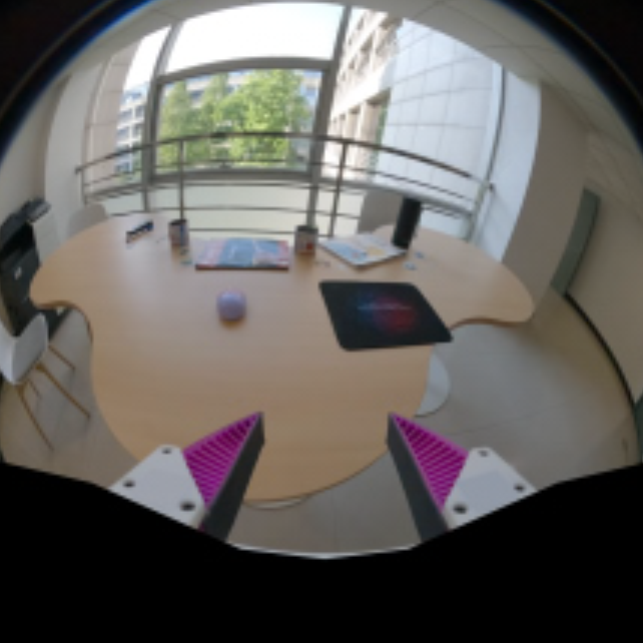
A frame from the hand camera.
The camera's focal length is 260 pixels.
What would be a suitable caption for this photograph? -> A two-fingered gripper faces a curved table in a bright room with a large window.
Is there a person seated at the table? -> No, nobody is seated at the table.
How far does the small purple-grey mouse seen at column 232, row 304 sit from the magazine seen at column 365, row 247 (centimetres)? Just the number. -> 55.5
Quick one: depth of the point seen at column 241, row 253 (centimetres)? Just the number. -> 76.4
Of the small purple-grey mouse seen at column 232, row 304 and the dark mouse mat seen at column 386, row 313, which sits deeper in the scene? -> dark mouse mat
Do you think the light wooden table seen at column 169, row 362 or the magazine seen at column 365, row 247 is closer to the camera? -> light wooden table
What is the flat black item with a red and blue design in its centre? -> It appears to be a mouse mat.
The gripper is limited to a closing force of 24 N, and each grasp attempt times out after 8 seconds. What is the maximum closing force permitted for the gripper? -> The maximum permitted closing force is 24 N.
